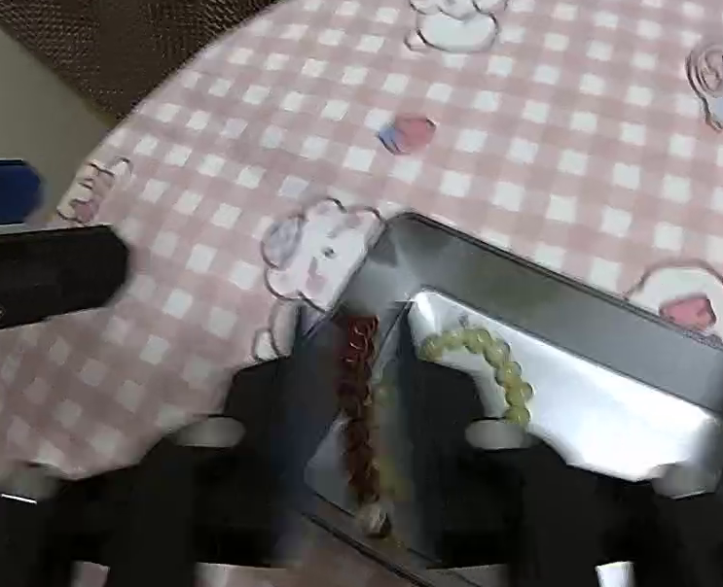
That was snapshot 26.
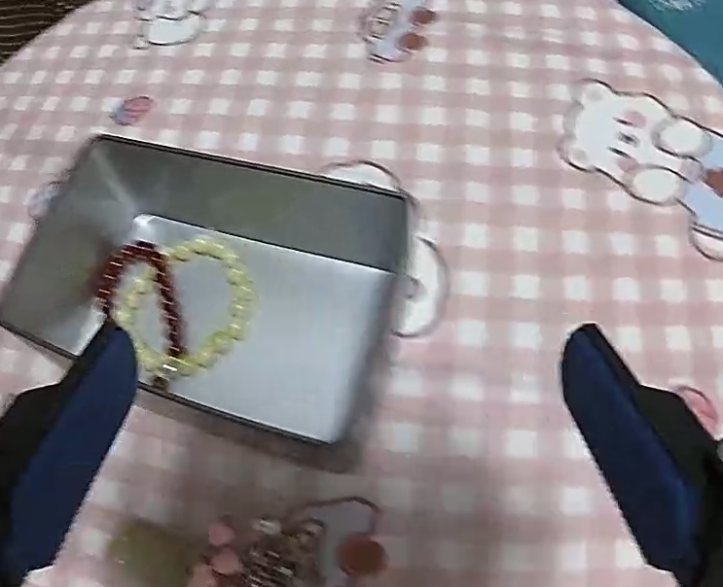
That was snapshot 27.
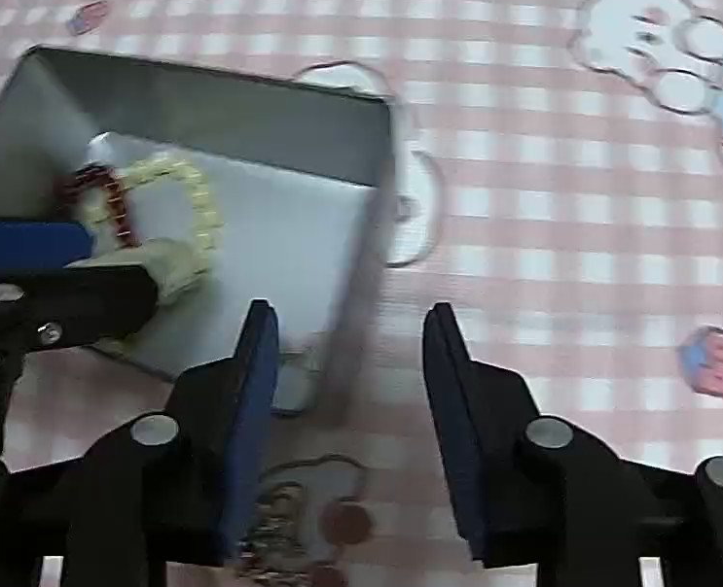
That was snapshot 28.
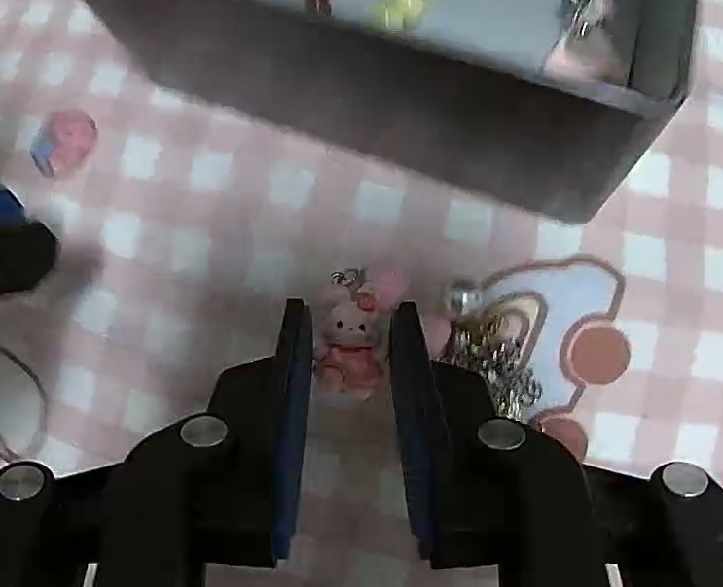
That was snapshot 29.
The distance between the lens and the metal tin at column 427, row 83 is 105 millimetres.
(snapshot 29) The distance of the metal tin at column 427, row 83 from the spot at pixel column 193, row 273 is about 88 millimetres.
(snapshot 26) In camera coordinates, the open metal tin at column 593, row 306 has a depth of 167 millimetres.
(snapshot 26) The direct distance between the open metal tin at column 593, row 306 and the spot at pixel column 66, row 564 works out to 147 millimetres.
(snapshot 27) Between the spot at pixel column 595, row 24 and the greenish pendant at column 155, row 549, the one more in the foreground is the greenish pendant at column 155, row 549.
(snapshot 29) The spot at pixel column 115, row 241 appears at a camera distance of 166 millimetres.
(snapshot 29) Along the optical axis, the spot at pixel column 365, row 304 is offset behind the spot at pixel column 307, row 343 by 38 millimetres.
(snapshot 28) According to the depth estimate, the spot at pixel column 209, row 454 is 80 millimetres from the camera.
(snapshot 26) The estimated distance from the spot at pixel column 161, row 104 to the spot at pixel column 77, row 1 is 531 millimetres.
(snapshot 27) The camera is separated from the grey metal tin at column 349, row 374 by 251 millimetres.
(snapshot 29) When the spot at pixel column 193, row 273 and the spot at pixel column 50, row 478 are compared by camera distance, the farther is the spot at pixel column 193, row 273.
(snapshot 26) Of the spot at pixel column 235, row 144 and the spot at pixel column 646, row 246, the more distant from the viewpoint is the spot at pixel column 235, row 144.
